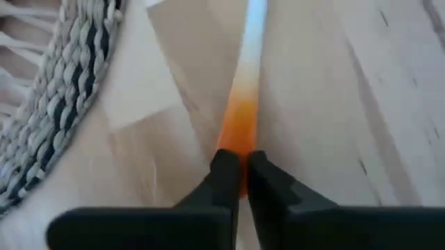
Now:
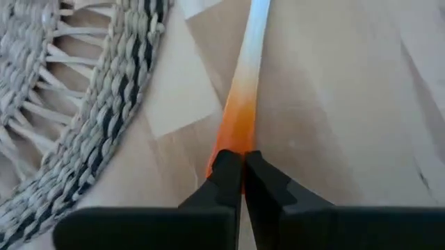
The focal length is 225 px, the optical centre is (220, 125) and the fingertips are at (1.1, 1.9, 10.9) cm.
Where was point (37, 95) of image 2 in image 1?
out of view
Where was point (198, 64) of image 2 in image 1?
[159, 54]
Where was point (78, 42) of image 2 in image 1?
[24, 24]
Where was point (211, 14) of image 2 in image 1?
[173, 2]
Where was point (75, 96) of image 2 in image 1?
[21, 84]
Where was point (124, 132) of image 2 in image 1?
[78, 124]
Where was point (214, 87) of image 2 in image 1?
[175, 79]
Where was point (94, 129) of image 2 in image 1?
[44, 120]
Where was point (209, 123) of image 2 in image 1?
[170, 116]
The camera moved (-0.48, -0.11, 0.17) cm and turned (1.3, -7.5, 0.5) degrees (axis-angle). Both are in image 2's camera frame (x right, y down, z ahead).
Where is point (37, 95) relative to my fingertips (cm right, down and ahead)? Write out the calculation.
In image 1: out of view, so can't triangulate
Depth ≈ 12.1 cm
Right of the camera ≈ -10.0 cm
Down from the camera ≈ -1.6 cm
Offset = (right, down, depth) - fingertips = (-10.0, -1.6, 12.1) - (1.1, 1.9, 10.9) = (-11.1, -3.5, 1.2) cm
Would the fingertips close on that exact spot? no
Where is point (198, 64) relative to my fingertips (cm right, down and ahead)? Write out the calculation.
In image 1: (159, 54)
Lens distortion: small
Without the rotation = (159, 54) rotated by (-1.3, 7.5, -0.5) degrees = (189, 62)
Shift in x = 189 - 198 = -9 px, too small to triangulate
Depth ≈ 10.3 cm
Right of the camera = (x - centre x) · depth / focal length = (198 - 220) · 10.3 / 225 = -1.0 cm
Down from the camera = (y - centre y) · depth / focal length = (64 - 125) · 10.3 / 225 = -2.8 cm
Offset = (right, down, depth) - fingertips = (-1.0, -2.8, 10.3) - (1.1, 1.9, 10.9) = (-2.1, -4.7, -0.6) cm
Would the fingertips close on that exact spot? no
